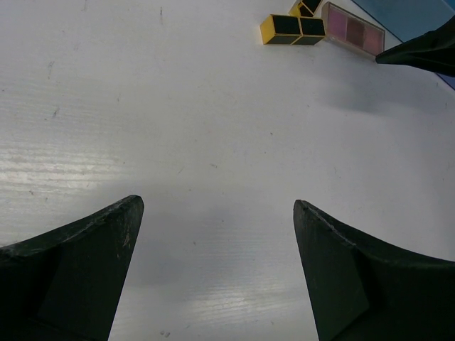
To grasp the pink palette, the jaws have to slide right.
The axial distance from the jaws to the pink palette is 290 mm.
